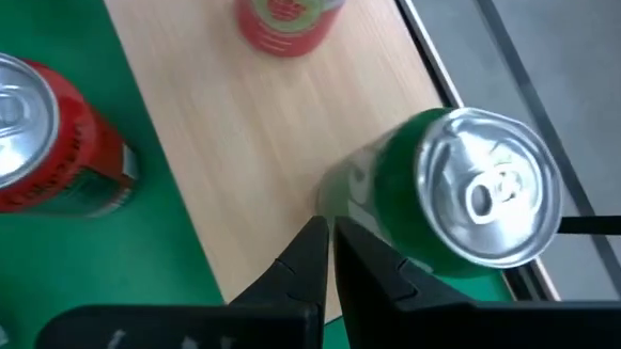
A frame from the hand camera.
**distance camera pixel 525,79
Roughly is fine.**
140 cm.

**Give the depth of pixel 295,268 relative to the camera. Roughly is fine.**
7 cm.

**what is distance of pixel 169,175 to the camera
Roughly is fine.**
25 cm.

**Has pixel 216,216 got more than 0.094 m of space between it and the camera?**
Yes.

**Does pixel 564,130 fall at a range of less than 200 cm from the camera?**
Yes.

